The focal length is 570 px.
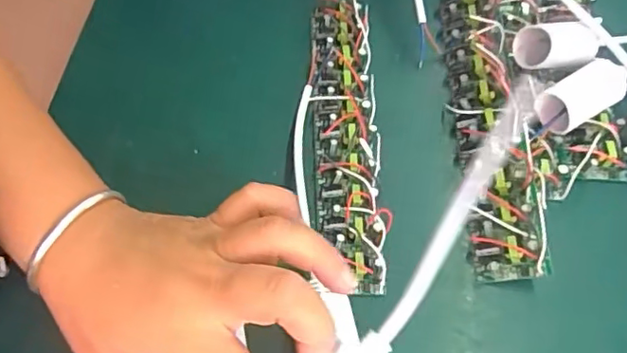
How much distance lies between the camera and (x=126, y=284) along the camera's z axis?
240 millimetres

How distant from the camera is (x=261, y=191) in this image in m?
0.267

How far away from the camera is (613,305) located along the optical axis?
31.5 centimetres

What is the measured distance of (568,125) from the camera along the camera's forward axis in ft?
1.104

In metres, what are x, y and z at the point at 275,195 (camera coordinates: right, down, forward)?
(-0.018, 0.009, 0.267)

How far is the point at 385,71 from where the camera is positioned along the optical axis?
1.296ft

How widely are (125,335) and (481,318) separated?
0.184 metres

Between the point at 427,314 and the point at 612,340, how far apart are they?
93mm

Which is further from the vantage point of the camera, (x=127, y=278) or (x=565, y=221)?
(x=565, y=221)

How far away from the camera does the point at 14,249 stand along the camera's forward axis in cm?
26.2

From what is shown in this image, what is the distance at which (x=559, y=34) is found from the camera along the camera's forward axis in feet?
1.134

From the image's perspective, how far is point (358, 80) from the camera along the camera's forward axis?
0.363 m

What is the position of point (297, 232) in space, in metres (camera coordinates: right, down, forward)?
(-0.007, 0.024, 0.243)

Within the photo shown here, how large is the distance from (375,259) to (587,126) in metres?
0.157

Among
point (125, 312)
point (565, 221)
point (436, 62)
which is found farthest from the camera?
point (436, 62)

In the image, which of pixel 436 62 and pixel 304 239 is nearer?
pixel 304 239

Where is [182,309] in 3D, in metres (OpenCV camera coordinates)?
(-0.054, 0.054, 0.233)

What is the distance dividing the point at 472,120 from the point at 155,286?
0.215 meters

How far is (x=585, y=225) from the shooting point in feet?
1.116

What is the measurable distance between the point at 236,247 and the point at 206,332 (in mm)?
37

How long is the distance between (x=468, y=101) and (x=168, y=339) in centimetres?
23.3

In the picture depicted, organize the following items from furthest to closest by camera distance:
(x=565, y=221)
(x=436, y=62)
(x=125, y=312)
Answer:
(x=436, y=62)
(x=565, y=221)
(x=125, y=312)
